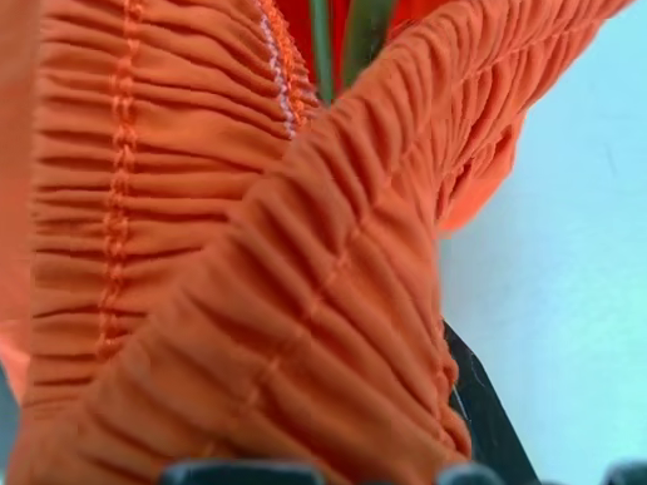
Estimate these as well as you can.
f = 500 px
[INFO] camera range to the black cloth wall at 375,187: not in the image
[INFO] the gathered waistband at 286,252 distance to camera: 9 centimeters
[INFO] depth reading for the point at 34,98: 11 centimeters
